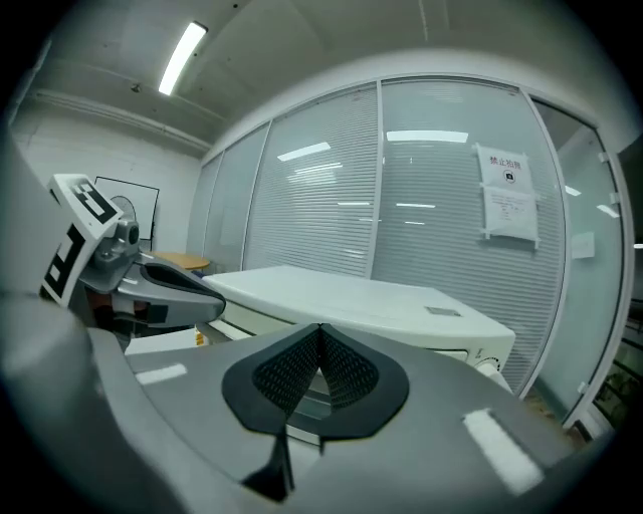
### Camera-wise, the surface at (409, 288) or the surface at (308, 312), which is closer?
the surface at (308, 312)

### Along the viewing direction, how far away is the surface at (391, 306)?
17.8 centimeters

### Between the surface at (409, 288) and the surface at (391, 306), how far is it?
15.0 centimeters

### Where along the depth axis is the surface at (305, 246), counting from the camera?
92.8 centimeters

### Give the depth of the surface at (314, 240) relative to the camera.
89.9 centimeters

